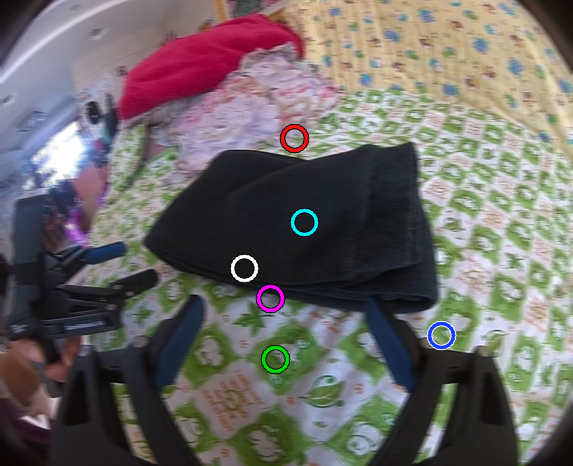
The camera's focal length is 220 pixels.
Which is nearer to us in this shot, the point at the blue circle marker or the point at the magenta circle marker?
the point at the blue circle marker

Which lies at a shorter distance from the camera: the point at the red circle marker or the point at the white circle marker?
the point at the white circle marker

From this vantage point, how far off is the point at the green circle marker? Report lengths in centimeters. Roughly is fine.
13 cm

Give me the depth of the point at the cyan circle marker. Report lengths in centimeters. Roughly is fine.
14 cm

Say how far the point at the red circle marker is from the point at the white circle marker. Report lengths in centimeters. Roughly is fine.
33 cm

